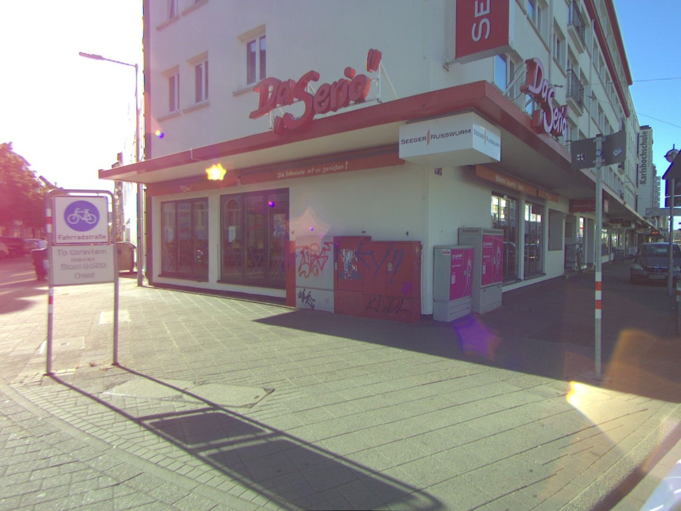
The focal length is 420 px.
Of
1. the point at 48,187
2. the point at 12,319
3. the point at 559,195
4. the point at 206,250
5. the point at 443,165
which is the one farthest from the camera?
the point at 48,187

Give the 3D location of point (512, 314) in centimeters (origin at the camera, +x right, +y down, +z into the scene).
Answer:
(341, 113, 830)

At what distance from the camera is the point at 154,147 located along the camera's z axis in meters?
14.0

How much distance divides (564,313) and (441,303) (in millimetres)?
2694

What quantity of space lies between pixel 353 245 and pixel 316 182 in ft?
6.24

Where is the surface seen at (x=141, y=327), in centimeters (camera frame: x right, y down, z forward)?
(-350, 121, 754)

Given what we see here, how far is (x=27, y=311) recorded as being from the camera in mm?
9758

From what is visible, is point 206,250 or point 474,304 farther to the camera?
point 206,250

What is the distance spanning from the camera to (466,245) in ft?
27.1

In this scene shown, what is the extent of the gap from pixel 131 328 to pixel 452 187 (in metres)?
6.48

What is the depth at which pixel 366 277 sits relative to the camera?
833cm

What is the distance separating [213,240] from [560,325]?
897 centimetres

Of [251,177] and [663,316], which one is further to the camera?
[251,177]

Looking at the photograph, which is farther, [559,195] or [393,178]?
[559,195]

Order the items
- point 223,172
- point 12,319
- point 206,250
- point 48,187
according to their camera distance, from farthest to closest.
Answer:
point 48,187 > point 206,250 > point 223,172 > point 12,319

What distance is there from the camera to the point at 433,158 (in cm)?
741

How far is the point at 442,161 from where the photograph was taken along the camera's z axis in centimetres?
792

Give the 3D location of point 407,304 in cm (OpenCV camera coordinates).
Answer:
(124, 87, 775)

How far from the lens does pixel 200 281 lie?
12.6 metres

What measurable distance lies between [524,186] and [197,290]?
9.61 meters

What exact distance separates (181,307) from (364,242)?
14.6ft

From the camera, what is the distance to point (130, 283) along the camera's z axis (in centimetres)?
1482

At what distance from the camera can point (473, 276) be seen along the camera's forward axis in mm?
8499
